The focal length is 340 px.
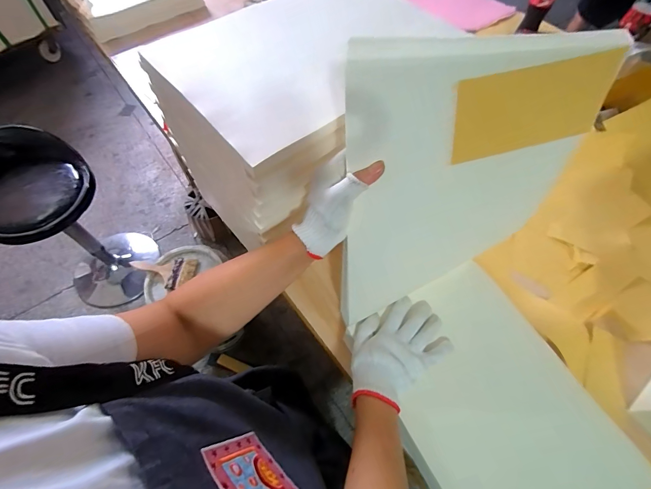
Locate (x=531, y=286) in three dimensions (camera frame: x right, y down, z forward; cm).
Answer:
(39.5, 8.1, 64.4)

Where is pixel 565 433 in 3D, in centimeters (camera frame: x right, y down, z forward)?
(33.7, 26.6, 47.1)

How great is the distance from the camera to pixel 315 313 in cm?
63.6

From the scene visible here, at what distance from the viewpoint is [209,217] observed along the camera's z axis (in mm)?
1499

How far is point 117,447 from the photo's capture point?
221 millimetres

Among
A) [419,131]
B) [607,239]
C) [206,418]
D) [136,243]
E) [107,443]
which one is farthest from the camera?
[136,243]

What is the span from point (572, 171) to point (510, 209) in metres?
0.439

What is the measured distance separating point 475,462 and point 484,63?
52.1cm

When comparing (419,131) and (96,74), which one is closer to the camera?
(419,131)

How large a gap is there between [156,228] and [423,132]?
5.283ft

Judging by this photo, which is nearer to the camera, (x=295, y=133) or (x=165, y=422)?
(x=165, y=422)

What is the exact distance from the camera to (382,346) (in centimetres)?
48.3

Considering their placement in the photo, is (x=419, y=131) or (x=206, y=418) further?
(x=419, y=131)

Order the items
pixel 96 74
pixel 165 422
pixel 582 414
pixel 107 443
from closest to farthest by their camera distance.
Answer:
1. pixel 107 443
2. pixel 165 422
3. pixel 582 414
4. pixel 96 74

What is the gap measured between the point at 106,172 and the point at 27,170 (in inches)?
30.57

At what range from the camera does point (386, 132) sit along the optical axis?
0.334m

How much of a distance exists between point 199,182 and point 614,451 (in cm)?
75.7

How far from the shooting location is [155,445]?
0.765ft

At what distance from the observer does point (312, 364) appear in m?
1.346

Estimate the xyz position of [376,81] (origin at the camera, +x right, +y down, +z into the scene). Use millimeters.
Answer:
(46, -148, 306)

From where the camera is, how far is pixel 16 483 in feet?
0.566

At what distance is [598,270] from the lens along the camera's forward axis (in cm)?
67.3

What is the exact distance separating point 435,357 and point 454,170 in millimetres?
283
